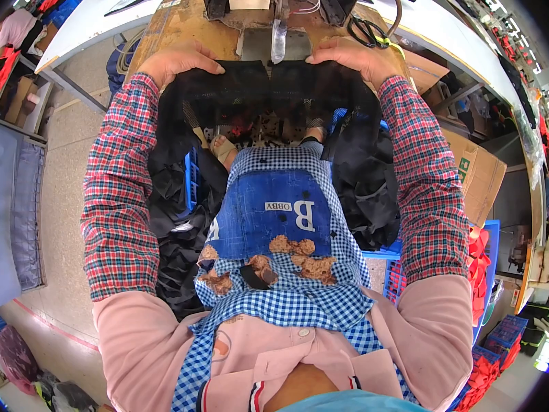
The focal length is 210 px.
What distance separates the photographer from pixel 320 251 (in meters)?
0.431

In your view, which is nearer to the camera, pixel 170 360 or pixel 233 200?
pixel 170 360

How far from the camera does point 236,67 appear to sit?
0.294 meters

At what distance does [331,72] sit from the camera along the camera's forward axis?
29.8 centimetres

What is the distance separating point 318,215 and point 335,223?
4.3 cm

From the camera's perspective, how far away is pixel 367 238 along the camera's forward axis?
0.783 m

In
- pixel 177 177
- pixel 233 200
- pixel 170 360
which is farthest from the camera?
pixel 177 177

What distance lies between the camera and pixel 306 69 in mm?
301

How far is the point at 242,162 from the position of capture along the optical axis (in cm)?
46.2

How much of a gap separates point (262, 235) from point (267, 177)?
12.2cm

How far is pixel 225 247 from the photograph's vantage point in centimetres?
43.6

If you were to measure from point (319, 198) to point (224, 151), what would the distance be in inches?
21.35

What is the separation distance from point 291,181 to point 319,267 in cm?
18.2

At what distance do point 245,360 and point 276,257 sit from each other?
0.935 feet

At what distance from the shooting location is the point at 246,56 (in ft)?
0.986

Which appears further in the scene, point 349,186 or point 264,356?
point 349,186

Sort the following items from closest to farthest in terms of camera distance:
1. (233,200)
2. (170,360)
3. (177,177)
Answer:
(170,360), (233,200), (177,177)

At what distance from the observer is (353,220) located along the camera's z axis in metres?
0.780

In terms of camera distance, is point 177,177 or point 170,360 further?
point 177,177

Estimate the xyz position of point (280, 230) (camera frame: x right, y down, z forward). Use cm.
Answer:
(1.2, 5.2, 44.9)

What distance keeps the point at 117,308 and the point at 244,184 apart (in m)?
0.332

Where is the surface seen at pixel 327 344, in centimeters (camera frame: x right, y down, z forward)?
(5.6, 14.0, 17.7)

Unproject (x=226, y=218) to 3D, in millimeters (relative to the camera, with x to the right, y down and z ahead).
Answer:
(-101, 26, 442)
